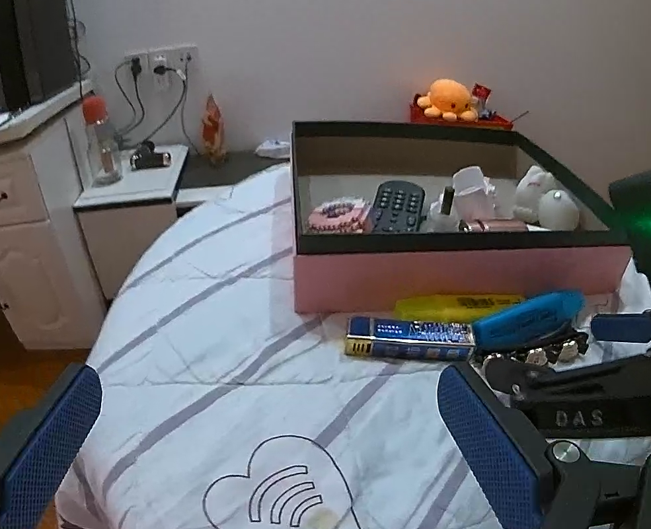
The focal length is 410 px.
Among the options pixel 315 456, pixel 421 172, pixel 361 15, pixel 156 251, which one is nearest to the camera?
pixel 315 456

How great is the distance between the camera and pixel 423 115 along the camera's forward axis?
123.6 cm

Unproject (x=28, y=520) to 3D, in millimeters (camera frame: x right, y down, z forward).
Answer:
(-58, 55, 55)

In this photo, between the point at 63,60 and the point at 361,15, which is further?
the point at 361,15

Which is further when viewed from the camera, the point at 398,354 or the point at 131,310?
the point at 131,310

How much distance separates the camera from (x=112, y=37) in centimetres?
102.9

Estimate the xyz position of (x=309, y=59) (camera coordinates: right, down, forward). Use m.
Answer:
(-0.035, -0.669, 1.218)

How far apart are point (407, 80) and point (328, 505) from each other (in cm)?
141.0

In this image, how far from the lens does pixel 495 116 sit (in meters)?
1.32

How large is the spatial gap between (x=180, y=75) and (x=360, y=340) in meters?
1.23

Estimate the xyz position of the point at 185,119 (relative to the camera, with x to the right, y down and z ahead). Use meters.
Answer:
(-0.461, -0.490, 1.248)

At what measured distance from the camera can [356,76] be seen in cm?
127.8

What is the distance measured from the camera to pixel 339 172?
43.6cm

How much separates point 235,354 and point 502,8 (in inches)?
61.77

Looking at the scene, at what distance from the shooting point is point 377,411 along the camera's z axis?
203 mm

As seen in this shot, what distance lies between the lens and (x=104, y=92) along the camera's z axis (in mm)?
1121

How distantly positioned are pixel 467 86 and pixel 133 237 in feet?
4.16

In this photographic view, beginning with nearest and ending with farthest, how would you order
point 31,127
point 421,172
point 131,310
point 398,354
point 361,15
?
point 398,354 → point 131,310 → point 421,172 → point 31,127 → point 361,15

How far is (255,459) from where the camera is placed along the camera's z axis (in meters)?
0.17

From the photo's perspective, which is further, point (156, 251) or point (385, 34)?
point (385, 34)

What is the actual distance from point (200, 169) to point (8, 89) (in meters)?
0.65

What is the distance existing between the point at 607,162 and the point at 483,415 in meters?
2.21

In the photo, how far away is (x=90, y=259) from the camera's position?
1.06 m
